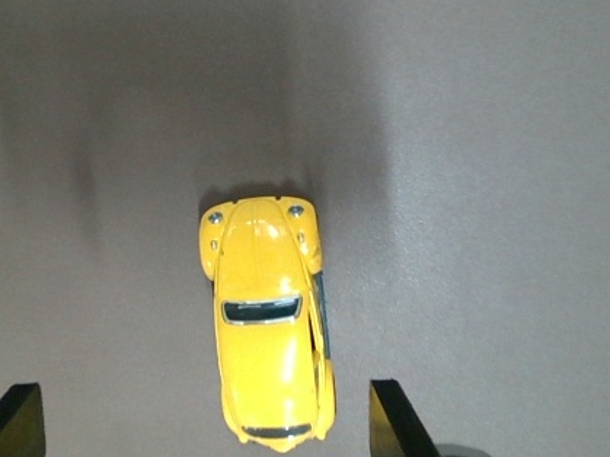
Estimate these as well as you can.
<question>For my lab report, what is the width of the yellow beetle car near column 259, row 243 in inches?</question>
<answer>1.5</answer>
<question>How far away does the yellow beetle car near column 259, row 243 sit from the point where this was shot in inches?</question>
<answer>7.5</answer>
